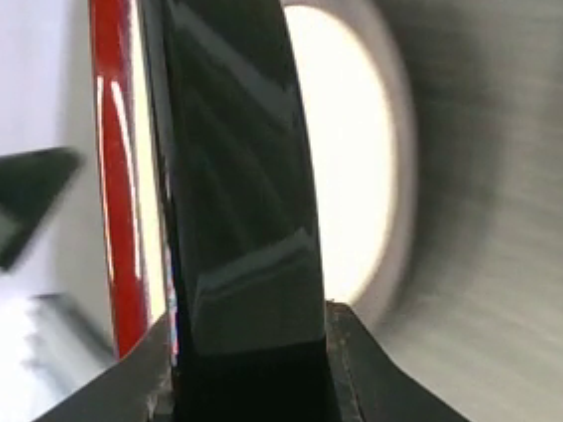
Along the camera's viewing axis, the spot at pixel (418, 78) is 0.369 m out.
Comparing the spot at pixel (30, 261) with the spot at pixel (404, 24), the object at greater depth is the spot at pixel (30, 261).
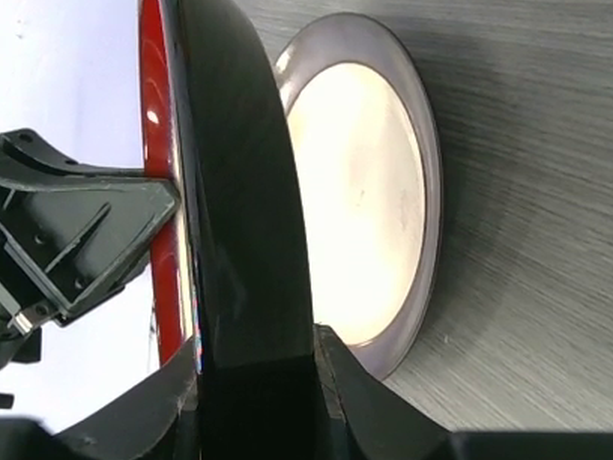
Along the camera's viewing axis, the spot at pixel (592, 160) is 0.239 m out.
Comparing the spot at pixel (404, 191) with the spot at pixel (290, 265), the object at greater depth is the spot at pixel (404, 191).
